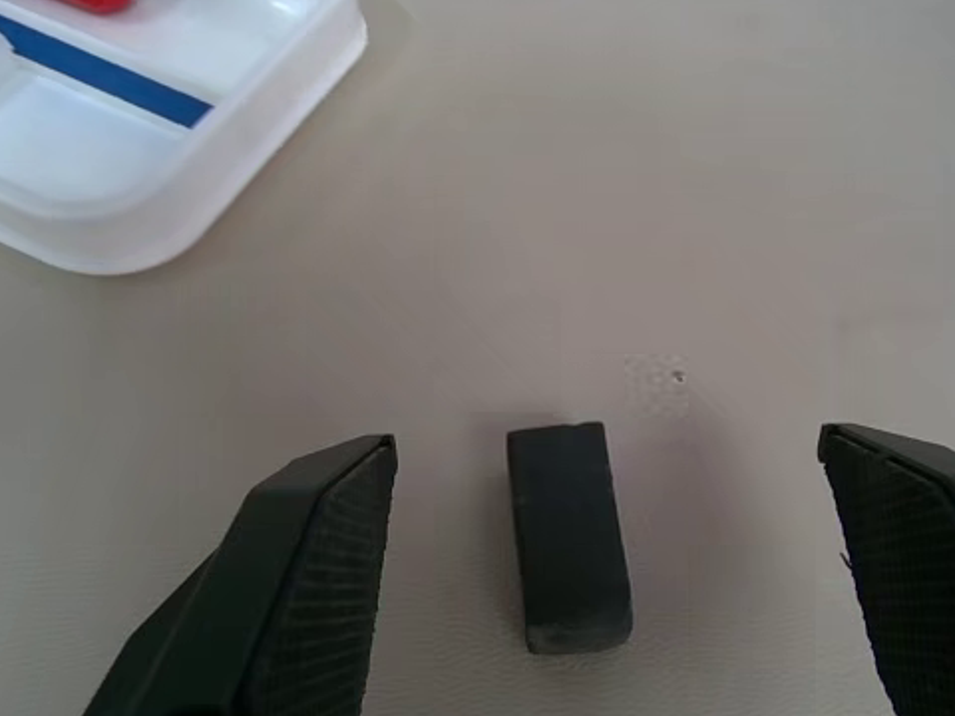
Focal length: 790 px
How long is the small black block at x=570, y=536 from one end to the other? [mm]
34
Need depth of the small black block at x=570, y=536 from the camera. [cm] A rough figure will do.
12
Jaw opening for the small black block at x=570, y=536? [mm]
16
